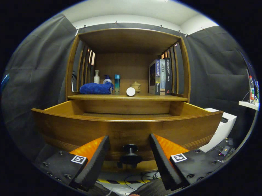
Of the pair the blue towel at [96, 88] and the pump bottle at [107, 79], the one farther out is the pump bottle.
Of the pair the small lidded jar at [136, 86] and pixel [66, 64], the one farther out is pixel [66, 64].
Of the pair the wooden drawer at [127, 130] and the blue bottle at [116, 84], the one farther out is the blue bottle.
